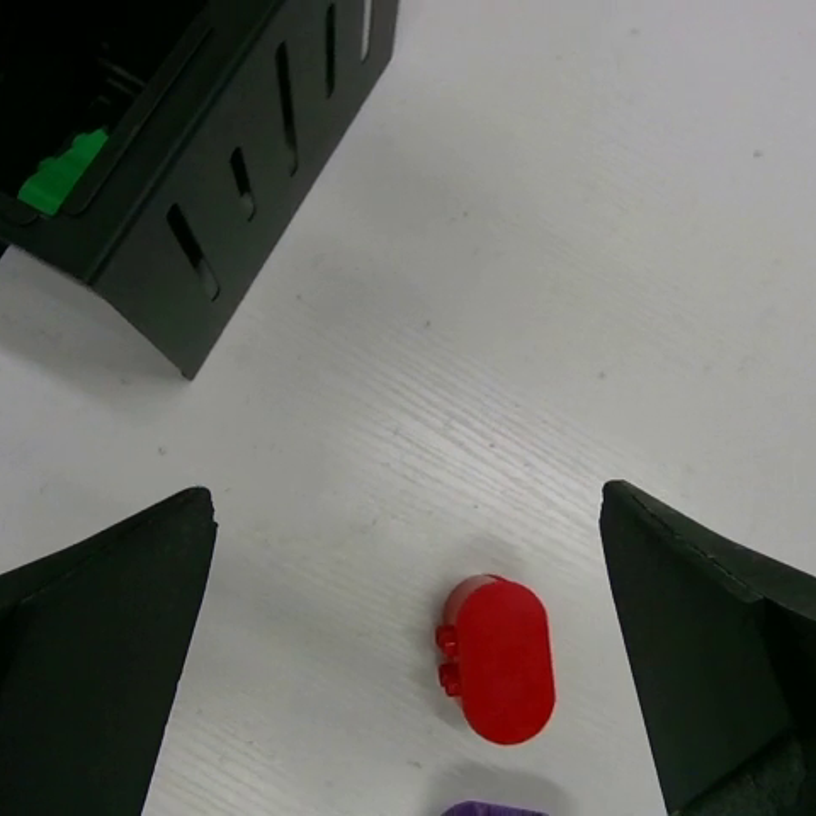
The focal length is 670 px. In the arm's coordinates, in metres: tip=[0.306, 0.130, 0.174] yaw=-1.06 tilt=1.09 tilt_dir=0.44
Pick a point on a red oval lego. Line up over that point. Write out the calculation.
Red oval lego: pixel (498, 660)
Spot straight below the gripper: (370, 527)
Offset right in the picture ≈ 0.049 m
Offset up in the picture ≈ -0.053 m
Picture right, in the arm's axes = (cos(yaw), sin(yaw)) = (cos(-1.06), sin(-1.06)) = (0.489, -0.872)
Picture up, in the arm's axes = (-sin(yaw), cos(yaw)) = (0.872, 0.489)
Move = offset right · picture right + offset up · picture up = 0.049 · (0.489, -0.872) + (-0.053) · (0.872, 0.489) = (-0.022, -0.069) m
Target = tip + move = (0.306, 0.130) + (-0.022, -0.069) = (0.284, 0.061) m
Length of the move = √((-0.022)² + (-0.069)²) = 0.072 m
Lined up before the move (within 0.02 m)? 0.072 ≥ 0.02, so no
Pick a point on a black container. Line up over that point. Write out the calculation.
Black container: pixel (240, 153)
Spot straight below the gripper: (370, 527)
Offset right in the picture ≈ -0.049 m
Offset up in the picture ≈ 0.117 m
Picture right, in the arm's axes = (cos(yaw), sin(yaw)) = (cos(-1.06), sin(-1.06)) = (0.489, -0.872)
Picture up, in the arm's axes = (-sin(yaw), cos(yaw)) = (0.872, 0.489)
Move = offset right · picture right + offset up · picture up = -0.049 · (0.489, -0.872) + 0.117 · (0.872, 0.489) = (0.078, 0.100) m
Target = tip + move = (0.306, 0.130) + (0.078, 0.100) = (0.384, 0.230) m
Length of the move = √(0.078² + 0.100²) = 0.127 m
Lined up before the move (within 0.02 m)? 0.127 ≥ 0.02, so no
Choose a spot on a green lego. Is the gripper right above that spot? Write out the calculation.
Green lego: pixel (62, 170)
Spot straight below the gripper: (370, 527)
Offset right in the picture ≈ -0.117 m
Offset up in the picture ≈ 0.126 m
Picture right, in the arm's axes = (cos(yaw), sin(yaw)) = (cos(-1.06), sin(-1.06)) = (0.489, -0.872)
Picture up, in the arm's axes = (-sin(yaw), cos(yaw)) = (0.872, 0.489)
Move = offset right · picture right + offset up · picture up = -0.117 · (0.489, -0.872) + 0.126 · (0.872, 0.489) = (0.053, 0.164) m
Target = tip + move = (0.306, 0.130) + (0.053, 0.164) = (0.359, 0.294) m
Length of the move = √(0.053² + 0.164²) = 0.172 m
Lined up (within 0.02 m)? 0.172 ≥ 0.02, so no
